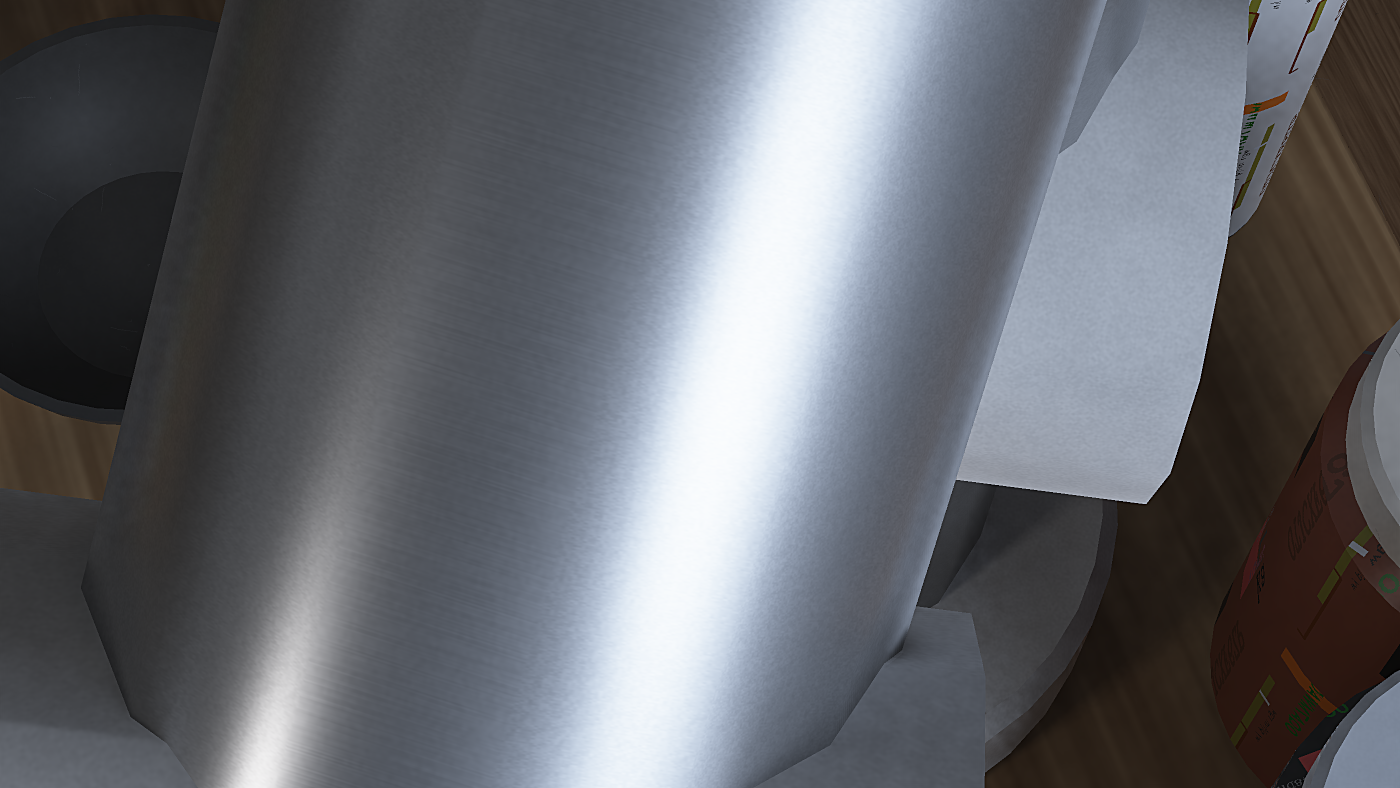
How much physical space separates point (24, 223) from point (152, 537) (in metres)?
0.433

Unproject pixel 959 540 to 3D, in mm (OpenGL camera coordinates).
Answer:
(53, -30, -609)

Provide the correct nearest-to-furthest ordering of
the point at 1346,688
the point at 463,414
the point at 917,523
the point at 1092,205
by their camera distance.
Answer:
1. the point at 463,414
2. the point at 917,523
3. the point at 1092,205
4. the point at 1346,688

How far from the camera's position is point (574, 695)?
0.881ft

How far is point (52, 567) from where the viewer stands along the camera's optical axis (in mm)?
297

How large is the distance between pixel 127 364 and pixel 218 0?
0.345 feet

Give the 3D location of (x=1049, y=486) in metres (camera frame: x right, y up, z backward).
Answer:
(0.062, -0.016, -0.524)

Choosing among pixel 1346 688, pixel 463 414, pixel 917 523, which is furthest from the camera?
pixel 1346 688

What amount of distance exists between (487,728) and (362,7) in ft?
0.215

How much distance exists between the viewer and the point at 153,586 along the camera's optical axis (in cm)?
28.0

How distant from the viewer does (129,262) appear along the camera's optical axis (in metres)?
0.699

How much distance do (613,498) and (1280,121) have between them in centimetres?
43.6

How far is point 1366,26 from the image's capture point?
1.654 metres

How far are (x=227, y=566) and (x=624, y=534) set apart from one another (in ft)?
0.124

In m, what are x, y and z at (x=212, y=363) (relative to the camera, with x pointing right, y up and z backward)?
(-0.045, 0.003, -0.275)

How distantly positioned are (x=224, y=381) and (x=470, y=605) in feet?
0.103

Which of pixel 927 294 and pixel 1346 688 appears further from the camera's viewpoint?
pixel 1346 688

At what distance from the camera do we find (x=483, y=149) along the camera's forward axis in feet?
0.845

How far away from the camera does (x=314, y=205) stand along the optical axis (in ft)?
0.874

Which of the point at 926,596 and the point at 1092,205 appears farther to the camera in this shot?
the point at 926,596

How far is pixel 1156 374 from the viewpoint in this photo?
0.486m

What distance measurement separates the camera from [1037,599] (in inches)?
25.12
